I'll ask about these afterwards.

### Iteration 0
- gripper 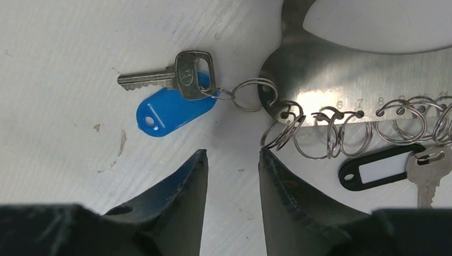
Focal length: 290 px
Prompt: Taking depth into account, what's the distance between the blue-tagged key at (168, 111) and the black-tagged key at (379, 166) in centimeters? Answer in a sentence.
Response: The straight-line distance between the blue-tagged key at (168, 111) and the black-tagged key at (379, 166) is 11.8 cm.


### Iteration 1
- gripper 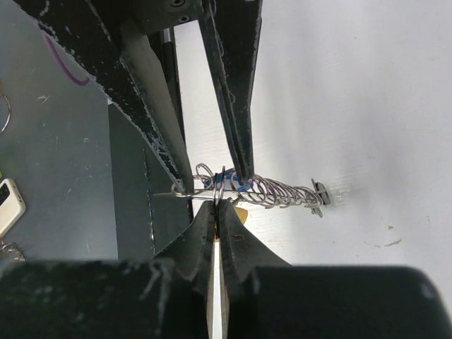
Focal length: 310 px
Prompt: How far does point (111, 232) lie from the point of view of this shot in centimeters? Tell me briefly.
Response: Measured from the camera, point (111, 232) is 46.4 cm away.

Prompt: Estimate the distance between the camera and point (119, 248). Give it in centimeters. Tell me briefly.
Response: The distance from the camera to point (119, 248) is 45.3 cm.

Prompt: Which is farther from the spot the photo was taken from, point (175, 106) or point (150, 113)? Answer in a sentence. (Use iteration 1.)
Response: Ranking point (175, 106) and point (150, 113) by depth, the farther comes out as point (175, 106).


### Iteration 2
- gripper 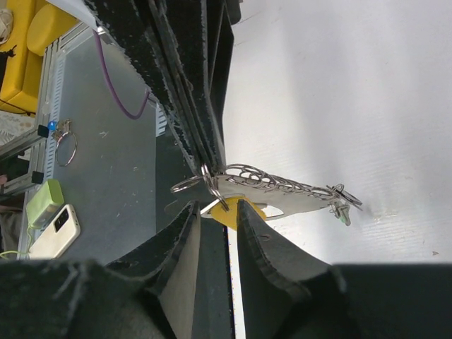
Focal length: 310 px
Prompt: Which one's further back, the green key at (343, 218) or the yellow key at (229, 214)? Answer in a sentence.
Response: In terms of distance to the camera, between the green key at (343, 218) and the yellow key at (229, 214) the larger belongs to the green key.

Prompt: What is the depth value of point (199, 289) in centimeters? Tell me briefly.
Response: Looking through the camera, point (199, 289) is about 42.6 cm away.

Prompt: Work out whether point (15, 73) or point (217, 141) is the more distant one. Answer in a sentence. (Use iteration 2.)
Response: Out of point (15, 73) and point (217, 141), the one further from the camera is point (15, 73).

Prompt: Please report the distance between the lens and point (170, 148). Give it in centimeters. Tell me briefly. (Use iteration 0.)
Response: The scene depth at point (170, 148) is 16.7 cm.

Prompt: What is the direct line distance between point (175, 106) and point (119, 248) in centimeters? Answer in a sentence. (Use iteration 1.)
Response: Measured point to point, point (175, 106) and point (119, 248) are 22.8 cm apart.

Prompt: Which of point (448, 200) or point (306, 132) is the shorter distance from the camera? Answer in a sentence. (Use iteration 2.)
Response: Measured from the camera, the closer of point (448, 200) and point (306, 132) is point (448, 200).

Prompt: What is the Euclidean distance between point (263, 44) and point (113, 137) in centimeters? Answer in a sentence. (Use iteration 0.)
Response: A string stretched from point (263, 44) to point (113, 137) would measure 10.0 cm.

